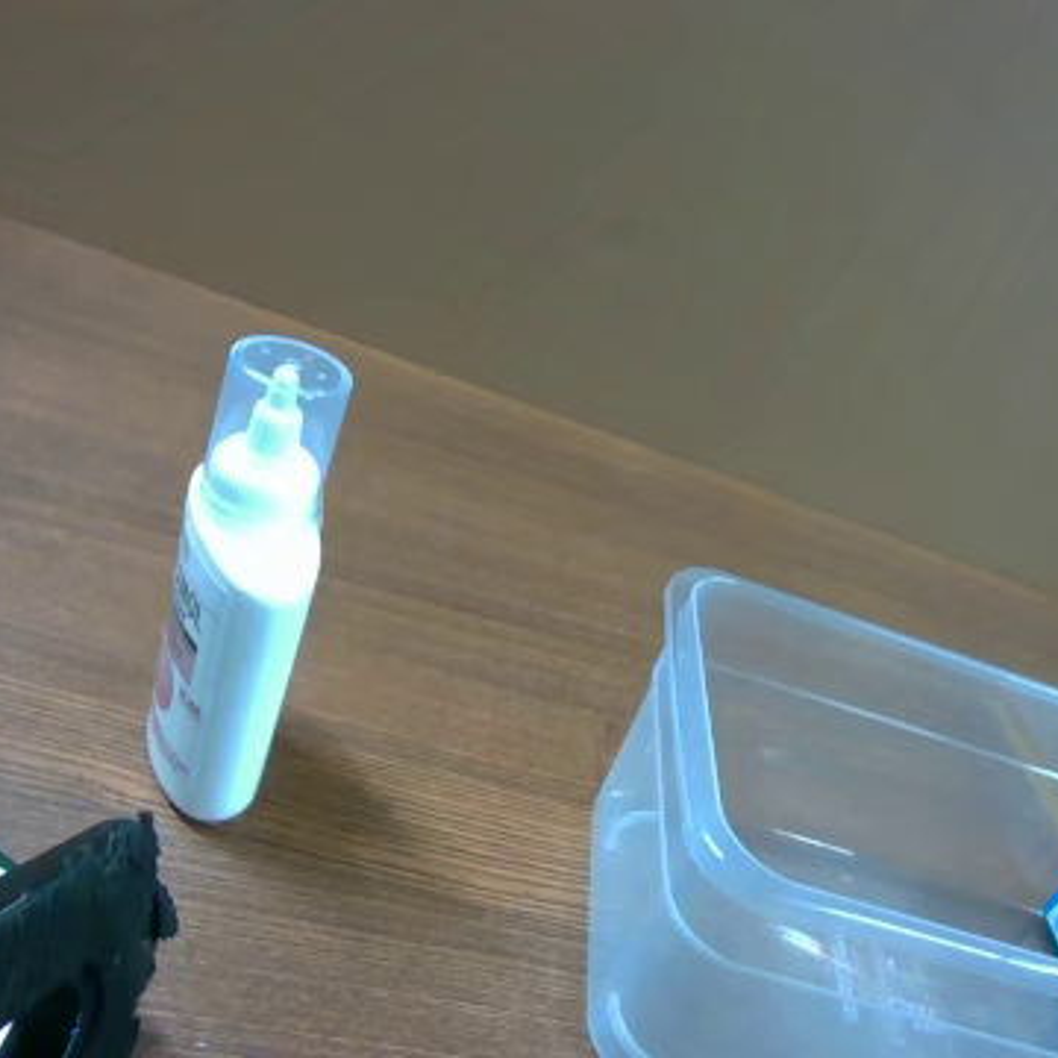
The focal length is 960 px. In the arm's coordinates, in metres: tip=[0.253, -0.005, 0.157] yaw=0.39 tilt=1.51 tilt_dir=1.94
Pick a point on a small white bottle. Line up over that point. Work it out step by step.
Small white bottle: at (248, 571)
Going straight down, the gripper lands: below the image
Gap right in the image ≈ -0.066 m
Gap up in the image ≈ 0.133 m
Image right, in the arm's axes = (cos(yaw), sin(yaw)) = (cos(0.39), sin(0.39)) = (0.925, 0.380)
Image up, in the arm's axes = (-sin(yaw), cos(yaw)) = (-0.380, 0.925)
Move = gap right · image right + gap up · image up = -0.066 · (0.925, 0.380) + 0.133 · (-0.380, 0.925) = (-0.112, 0.098) m
New position = tip + move = (0.253, -0.005) + (-0.112, 0.098) = (0.141, 0.093) m
Length of the move = √((-0.112)² + 0.098²) = 0.149 m
Lined up before the move (within 0.02 m)? 0.149 ≥ 0.02, so no
